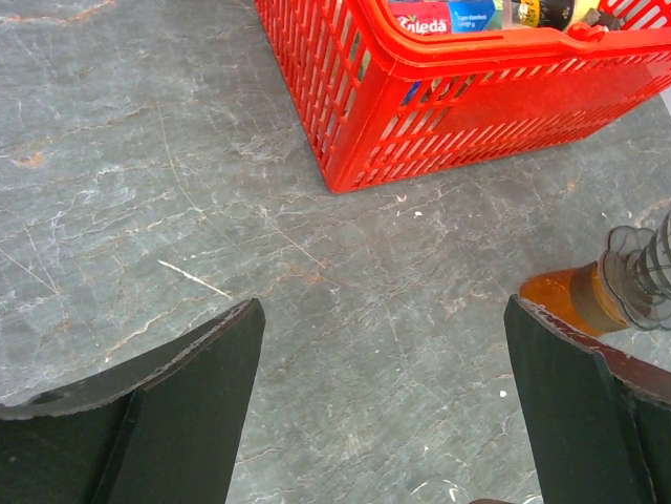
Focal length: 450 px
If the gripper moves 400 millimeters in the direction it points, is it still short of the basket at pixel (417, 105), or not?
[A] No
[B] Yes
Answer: [A] No
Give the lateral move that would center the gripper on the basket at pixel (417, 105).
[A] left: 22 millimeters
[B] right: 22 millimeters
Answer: [B] right: 22 millimeters
